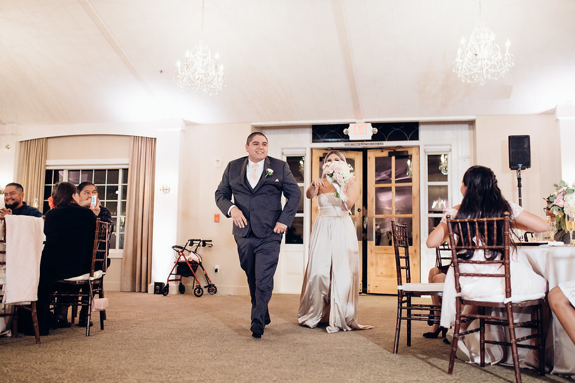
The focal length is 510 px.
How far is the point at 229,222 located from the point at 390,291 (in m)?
2.85

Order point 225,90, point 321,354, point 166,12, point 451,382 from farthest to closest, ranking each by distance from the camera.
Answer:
point 225,90 > point 166,12 > point 321,354 > point 451,382

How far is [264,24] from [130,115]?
3278mm

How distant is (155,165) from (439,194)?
4.73 m

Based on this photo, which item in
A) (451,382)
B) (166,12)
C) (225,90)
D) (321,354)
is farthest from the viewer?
(225,90)

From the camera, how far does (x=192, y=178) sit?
8.65 meters

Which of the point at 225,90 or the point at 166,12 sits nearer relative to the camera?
the point at 166,12

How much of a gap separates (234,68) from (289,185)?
3390mm

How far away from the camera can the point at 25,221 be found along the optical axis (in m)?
3.83

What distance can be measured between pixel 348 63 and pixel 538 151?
3231 millimetres

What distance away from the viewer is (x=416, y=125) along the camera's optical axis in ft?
27.7

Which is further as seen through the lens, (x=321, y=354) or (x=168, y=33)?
(x=168, y=33)

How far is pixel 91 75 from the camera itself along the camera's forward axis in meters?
7.64

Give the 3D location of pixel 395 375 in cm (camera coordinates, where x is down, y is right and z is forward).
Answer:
(108, 63, 303)

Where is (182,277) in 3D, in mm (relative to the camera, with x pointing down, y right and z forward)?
(1415, -1720, 8350)

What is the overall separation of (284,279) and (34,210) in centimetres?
448

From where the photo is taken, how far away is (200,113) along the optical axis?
8391 millimetres

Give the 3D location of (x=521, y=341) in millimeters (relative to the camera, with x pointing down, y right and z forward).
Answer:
(977, 1521, 3371)

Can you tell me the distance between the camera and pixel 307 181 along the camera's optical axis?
8705 millimetres

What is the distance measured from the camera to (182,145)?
855cm

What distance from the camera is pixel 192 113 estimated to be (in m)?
8.40

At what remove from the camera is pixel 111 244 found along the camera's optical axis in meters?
8.99

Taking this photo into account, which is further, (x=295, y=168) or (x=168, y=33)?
(x=295, y=168)
